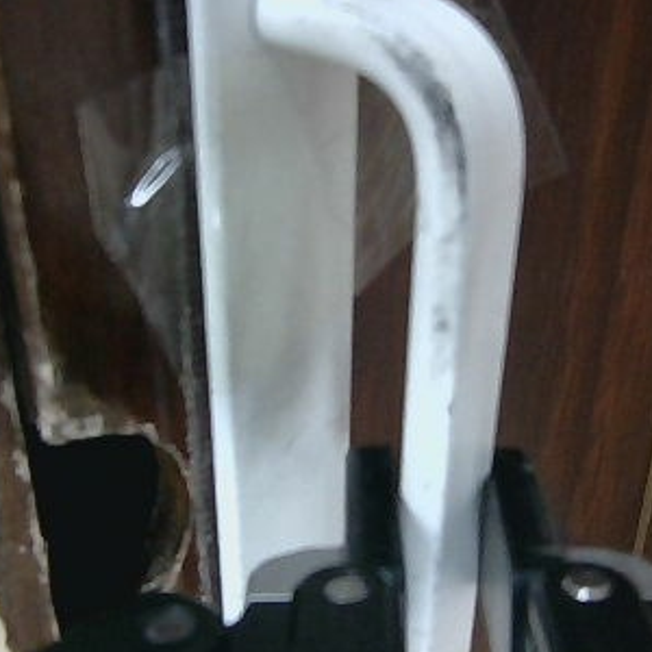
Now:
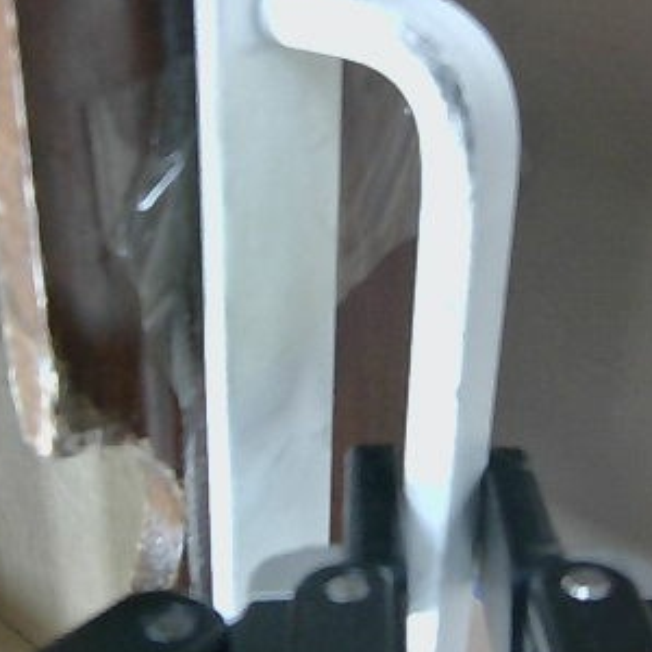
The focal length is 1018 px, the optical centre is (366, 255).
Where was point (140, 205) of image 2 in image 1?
moved
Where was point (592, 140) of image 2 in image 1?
out of view
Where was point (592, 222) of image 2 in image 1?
out of view
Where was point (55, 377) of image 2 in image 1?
moved
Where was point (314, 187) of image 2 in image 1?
moved
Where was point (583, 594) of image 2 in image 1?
on the gripper
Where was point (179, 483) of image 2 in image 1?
moved
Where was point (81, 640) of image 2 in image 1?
on the gripper
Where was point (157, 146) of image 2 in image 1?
moved
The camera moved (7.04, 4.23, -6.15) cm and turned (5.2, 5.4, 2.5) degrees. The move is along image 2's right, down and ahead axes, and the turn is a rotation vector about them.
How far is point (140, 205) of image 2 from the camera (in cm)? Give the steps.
In image 1: it moved, so can't triangulate
Depth: about 12.4 cm
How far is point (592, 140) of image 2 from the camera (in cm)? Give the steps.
In image 1: out of view, so can't triangulate
Depth: about 27.8 cm
